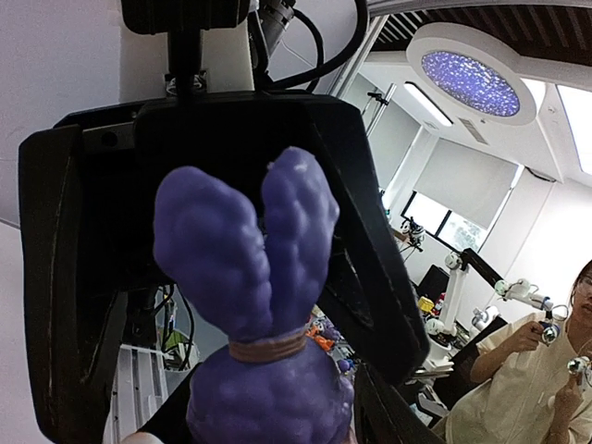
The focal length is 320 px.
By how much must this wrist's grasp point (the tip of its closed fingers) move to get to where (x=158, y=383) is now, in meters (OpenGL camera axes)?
(-0.177, -0.177, -0.276)

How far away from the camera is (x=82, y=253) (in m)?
0.08

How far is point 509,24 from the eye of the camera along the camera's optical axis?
5.242 feet

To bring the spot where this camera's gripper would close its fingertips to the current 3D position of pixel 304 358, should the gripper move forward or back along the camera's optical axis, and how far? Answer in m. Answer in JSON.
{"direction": "back", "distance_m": 0.027}

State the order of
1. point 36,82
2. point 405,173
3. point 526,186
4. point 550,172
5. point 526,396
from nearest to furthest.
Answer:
point 36,82 → point 526,396 → point 550,172 → point 526,186 → point 405,173

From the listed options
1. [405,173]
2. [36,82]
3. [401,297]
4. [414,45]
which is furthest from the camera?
[405,173]

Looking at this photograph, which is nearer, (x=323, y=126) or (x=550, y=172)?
(x=323, y=126)

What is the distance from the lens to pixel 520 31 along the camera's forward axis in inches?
62.24

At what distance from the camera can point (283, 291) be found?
61mm

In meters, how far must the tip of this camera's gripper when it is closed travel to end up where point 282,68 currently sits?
0.63

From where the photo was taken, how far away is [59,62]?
43.4cm

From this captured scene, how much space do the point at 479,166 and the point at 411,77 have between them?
1962 mm

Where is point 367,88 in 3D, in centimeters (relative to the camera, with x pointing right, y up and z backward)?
(108.3, 173.2, -390.9)

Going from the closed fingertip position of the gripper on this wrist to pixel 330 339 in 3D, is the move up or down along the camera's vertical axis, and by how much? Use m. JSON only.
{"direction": "down", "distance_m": 0.208}

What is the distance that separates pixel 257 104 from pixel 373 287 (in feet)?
0.20

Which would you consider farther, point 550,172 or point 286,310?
point 550,172

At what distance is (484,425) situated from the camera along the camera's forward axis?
23.54 inches

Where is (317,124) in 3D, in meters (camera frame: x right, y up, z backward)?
(0.009, 0.027, -0.088)

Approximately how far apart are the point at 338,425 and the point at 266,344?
30 mm

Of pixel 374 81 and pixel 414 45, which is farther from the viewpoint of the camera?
pixel 374 81

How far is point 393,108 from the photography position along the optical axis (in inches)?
174.95

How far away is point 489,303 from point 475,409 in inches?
133.40

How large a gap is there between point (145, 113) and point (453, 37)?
106.31 inches

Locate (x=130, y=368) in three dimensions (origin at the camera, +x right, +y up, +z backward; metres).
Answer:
(-0.217, -0.211, -0.367)

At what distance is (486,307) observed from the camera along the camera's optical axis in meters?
3.31

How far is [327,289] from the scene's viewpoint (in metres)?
0.09

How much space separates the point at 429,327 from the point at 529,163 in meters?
4.27
